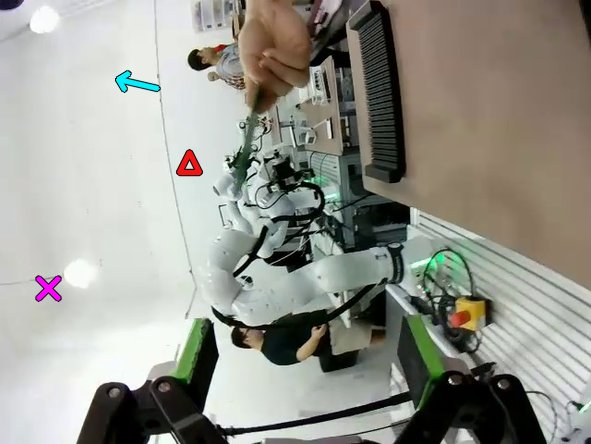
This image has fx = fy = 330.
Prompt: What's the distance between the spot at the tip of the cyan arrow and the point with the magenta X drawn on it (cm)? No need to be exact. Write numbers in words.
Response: three hundred ninety-nine centimetres

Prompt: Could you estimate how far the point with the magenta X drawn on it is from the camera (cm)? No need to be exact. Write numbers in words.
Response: four hundred ninety-eight centimetres

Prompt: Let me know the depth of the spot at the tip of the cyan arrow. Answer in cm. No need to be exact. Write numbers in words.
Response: four hundred fifty centimetres

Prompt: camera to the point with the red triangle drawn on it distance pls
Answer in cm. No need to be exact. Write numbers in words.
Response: five hundred seventeen centimetres

